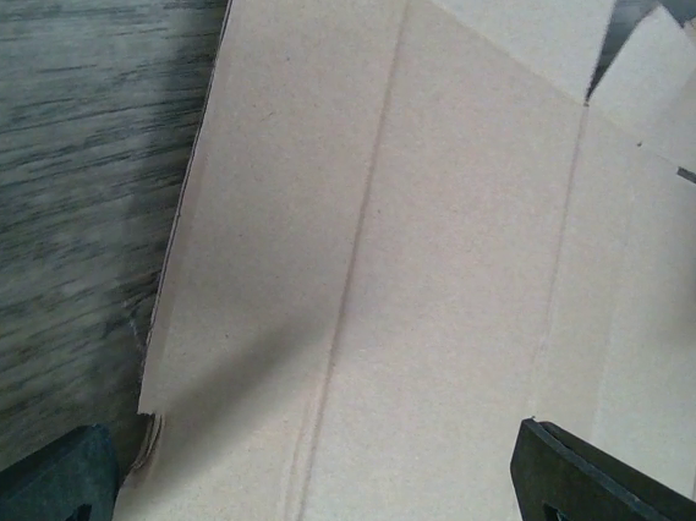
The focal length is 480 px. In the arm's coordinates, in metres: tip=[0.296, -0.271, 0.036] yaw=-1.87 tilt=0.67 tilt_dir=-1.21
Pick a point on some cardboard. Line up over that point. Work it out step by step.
Cardboard: at (431, 252)
Where the gripper would land: (257, 415)
Gap right in the picture ≈ 0.057 m
Gap up in the picture ≈ 0.040 m
Picture right, in the arm's axes = (cos(yaw), sin(yaw)) = (cos(-1.87), sin(-1.87)) = (-0.295, -0.956)
Picture up, in the arm's axes = (-sin(yaw), cos(yaw)) = (0.956, -0.295)
Move = gap right × picture right + gap up × picture up = 0.057 × (-0.295, -0.956) + 0.040 × (0.956, -0.295) = (0.021, -0.066) m
Target = tip + move = (0.296, -0.271) + (0.021, -0.066) = (0.317, -0.337) m
Distance to move = √(0.021² + (-0.066)²) = 0.069 m
Already lined up (within 0.02 m)? 0.069 ≥ 0.02, so no
